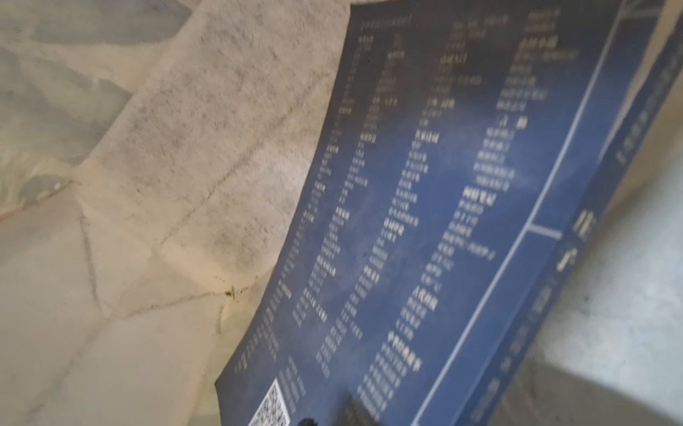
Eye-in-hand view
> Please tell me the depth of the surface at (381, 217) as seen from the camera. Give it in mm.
123
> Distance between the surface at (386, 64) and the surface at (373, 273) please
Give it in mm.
74
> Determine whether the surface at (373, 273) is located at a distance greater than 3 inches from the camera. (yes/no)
yes
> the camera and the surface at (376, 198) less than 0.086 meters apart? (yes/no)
no
